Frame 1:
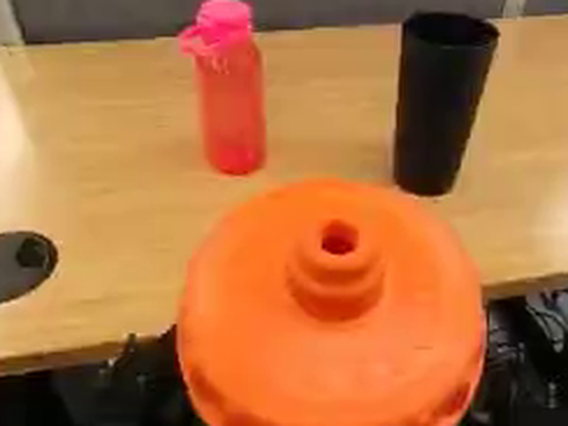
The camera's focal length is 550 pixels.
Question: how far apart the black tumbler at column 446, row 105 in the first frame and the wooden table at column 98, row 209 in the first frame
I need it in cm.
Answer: around 35.6 cm

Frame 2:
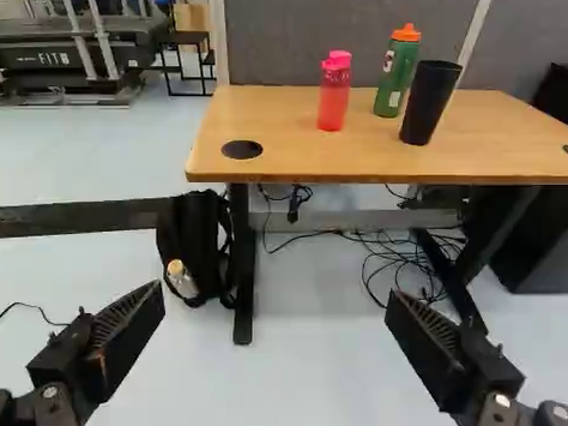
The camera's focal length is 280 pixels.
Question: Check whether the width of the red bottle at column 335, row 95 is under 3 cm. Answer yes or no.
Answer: no

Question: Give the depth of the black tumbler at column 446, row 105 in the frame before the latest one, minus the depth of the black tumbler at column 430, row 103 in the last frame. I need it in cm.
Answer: -9.8 cm

